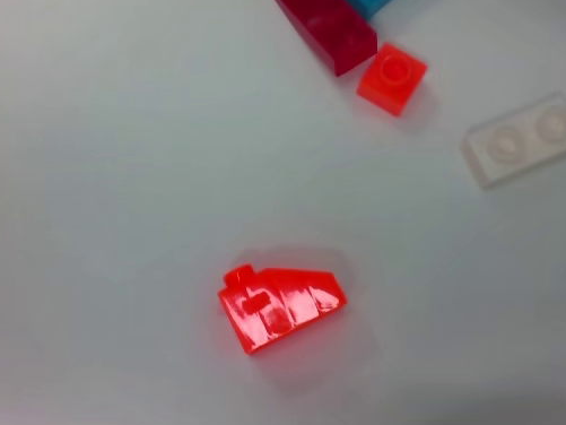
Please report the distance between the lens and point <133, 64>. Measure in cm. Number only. 21.8
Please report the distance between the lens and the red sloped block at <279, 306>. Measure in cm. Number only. 19.4
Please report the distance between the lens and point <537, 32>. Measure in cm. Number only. 22.0
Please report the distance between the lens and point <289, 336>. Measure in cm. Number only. 20.2
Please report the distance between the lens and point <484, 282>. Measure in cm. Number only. 20.5
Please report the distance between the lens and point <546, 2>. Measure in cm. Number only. 22.2
